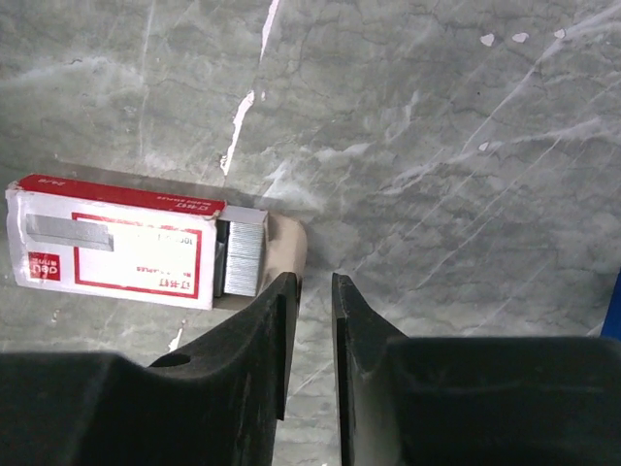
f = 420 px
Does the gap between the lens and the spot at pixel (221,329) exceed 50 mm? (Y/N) Y
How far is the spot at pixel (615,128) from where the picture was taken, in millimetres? approx. 146 mm
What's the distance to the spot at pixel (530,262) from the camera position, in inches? approx. 6.5 in
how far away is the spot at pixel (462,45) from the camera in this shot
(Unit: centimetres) approx. 13.7 cm
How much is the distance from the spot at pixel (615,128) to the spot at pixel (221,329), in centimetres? approx. 15.3 cm
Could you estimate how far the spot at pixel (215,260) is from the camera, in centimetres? approx. 14.8 cm
